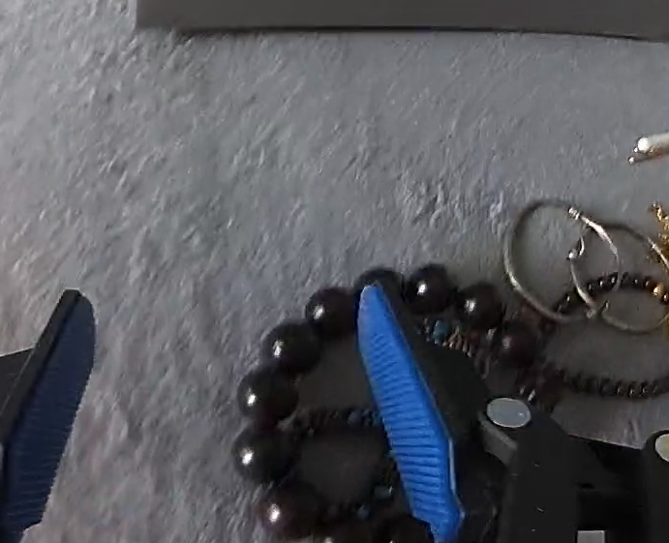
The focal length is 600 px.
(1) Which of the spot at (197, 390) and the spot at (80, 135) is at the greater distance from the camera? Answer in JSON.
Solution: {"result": "spot at (80, 135)"}
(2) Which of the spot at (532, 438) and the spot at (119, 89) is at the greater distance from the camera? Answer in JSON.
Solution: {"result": "spot at (119, 89)"}
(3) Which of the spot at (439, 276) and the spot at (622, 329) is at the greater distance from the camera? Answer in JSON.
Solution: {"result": "spot at (622, 329)"}
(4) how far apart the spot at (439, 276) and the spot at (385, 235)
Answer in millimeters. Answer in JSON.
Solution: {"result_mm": 25}
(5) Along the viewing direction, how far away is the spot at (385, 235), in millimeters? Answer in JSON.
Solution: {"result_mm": 182}
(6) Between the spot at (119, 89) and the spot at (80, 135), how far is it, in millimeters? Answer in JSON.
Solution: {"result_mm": 23}
